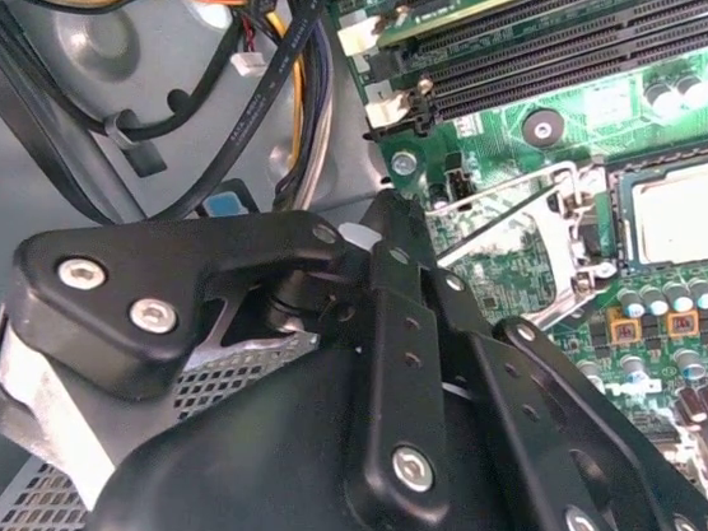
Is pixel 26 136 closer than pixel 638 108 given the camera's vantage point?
Yes

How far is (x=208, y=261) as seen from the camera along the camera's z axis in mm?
89

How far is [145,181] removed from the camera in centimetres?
20.3

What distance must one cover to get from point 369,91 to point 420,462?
0.107 meters

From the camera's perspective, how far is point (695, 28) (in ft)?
0.405

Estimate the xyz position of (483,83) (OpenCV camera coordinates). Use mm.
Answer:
(37, -52, 142)

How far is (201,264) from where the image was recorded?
0.088 metres

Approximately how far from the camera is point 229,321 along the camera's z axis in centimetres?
10.3

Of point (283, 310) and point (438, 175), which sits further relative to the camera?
point (438, 175)

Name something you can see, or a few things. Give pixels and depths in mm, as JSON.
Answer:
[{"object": "cpu", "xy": [695, 212], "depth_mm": 151}]

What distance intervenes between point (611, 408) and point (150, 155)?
176mm

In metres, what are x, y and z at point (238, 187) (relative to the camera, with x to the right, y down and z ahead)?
(-0.045, -0.030, 0.196)

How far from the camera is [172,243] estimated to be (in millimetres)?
88

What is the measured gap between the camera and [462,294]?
12.5 cm

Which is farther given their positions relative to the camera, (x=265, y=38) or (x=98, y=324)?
(x=265, y=38)

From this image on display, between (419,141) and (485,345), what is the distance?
0.084 m

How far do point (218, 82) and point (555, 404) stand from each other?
0.145 meters

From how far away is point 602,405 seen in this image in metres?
0.105
